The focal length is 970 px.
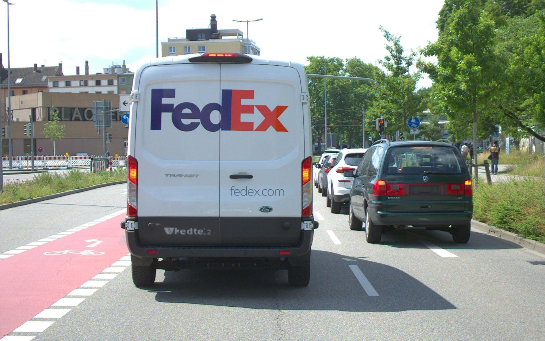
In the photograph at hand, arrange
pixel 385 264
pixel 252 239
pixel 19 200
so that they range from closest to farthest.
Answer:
pixel 252 239
pixel 385 264
pixel 19 200

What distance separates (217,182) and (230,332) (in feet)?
6.31

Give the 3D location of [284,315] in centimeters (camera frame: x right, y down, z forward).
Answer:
(13, 140, 919)

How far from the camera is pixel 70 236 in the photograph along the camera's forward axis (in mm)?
17483

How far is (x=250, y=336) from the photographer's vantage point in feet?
27.1

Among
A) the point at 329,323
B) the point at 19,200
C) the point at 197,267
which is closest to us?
the point at 329,323

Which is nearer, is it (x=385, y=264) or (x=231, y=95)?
(x=231, y=95)

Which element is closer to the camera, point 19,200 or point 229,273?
point 229,273

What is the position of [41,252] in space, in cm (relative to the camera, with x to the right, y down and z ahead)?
(-349, 129, 1478)

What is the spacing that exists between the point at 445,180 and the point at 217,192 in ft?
22.3

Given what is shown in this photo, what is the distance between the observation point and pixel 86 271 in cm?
1245

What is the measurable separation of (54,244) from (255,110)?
7199 mm

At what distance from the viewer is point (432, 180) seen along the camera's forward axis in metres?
15.7

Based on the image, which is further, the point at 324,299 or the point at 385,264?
the point at 385,264

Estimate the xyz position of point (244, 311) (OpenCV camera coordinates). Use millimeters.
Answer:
(-254, 1394, 9444)

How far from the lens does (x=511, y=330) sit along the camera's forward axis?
8464 millimetres

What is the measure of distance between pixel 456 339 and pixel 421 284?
3334 millimetres

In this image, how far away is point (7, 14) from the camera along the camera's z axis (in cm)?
2910

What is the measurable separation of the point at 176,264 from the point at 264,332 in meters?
2.49

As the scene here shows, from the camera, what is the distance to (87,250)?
15187 millimetres

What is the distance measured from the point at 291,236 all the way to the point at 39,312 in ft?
8.48

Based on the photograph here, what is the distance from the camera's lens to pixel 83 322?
8816mm

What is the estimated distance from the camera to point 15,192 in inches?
1100
